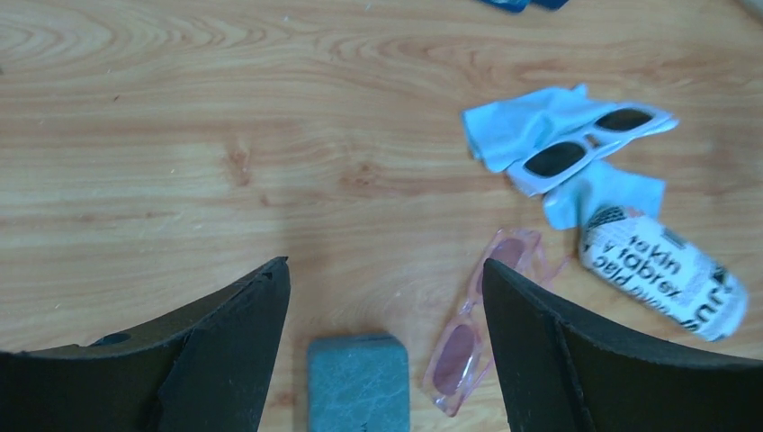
**How far would the fingers have to move in a straight line to touch the white printed pack seen at <637, 256>?**
Roughly 248 mm.

**How far would the fingers have to move in a straight line to touch the light blue cloth seen at <602, 184>?**
Roughly 237 mm.

